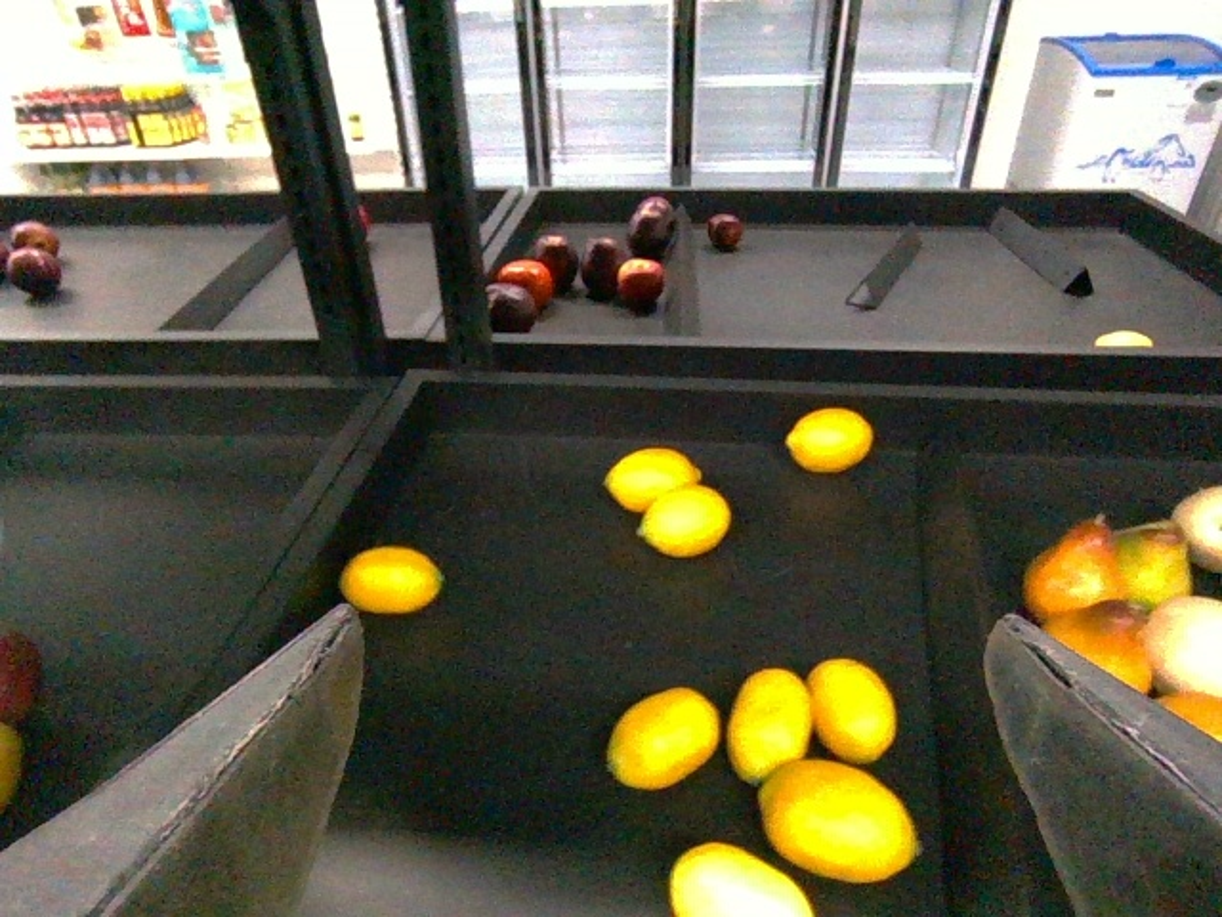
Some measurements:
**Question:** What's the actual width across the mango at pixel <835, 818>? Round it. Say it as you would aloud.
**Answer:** Seven centimetres.

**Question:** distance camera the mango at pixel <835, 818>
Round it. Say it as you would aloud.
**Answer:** Forty-five centimetres.

